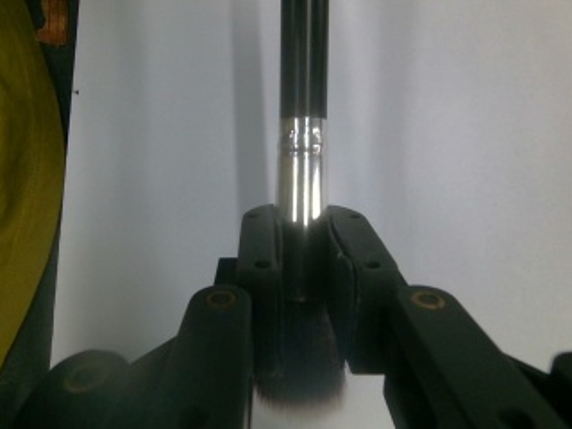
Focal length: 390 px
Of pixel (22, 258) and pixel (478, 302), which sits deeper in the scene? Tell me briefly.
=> pixel (22, 258)
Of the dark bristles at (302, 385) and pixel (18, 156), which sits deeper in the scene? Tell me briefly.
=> pixel (18, 156)
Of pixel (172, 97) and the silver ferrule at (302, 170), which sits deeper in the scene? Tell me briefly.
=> pixel (172, 97)
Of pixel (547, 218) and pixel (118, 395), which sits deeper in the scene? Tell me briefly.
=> pixel (547, 218)
